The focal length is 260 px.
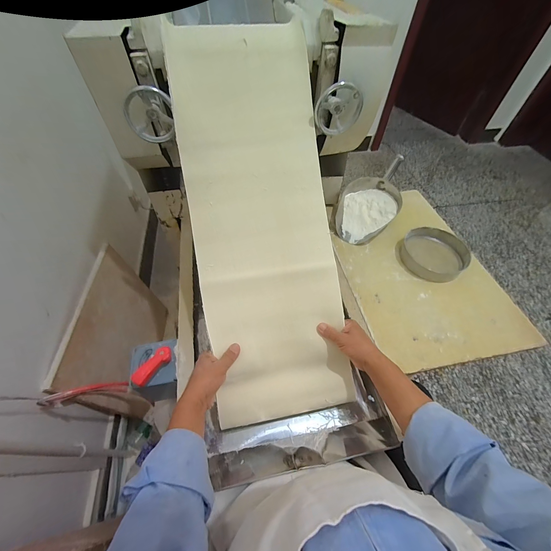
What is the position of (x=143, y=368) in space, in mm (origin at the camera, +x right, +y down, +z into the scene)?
(-243, 170, 486)

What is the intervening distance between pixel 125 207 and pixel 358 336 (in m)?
1.20

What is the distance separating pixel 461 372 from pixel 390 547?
49.27 inches

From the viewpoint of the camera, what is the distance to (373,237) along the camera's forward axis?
0.78 m

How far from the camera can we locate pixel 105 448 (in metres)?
0.80

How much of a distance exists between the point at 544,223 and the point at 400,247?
1694 mm

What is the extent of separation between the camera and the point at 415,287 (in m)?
0.69

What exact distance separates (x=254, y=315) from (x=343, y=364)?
0.20 metres

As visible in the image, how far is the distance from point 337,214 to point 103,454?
3.271ft

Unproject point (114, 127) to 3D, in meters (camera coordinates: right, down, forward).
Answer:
(-0.314, -0.288, 0.515)

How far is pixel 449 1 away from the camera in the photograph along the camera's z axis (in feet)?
5.61

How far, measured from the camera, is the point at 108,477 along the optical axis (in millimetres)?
773

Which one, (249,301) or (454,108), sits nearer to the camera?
(249,301)

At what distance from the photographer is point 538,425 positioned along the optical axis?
1036 mm

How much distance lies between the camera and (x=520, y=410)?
3.502 ft

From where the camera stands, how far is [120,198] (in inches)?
46.89

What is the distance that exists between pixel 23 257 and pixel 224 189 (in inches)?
21.73

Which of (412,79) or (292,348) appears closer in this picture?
(292,348)

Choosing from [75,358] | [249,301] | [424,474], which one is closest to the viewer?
[424,474]

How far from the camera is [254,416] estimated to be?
0.49 meters

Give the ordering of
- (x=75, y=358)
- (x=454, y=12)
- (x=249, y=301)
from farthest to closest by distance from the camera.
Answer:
(x=454, y=12) → (x=75, y=358) → (x=249, y=301)

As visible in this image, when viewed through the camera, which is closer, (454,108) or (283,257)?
(283,257)

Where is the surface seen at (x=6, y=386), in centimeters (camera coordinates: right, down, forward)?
(-55.1, 22.9, 54.2)
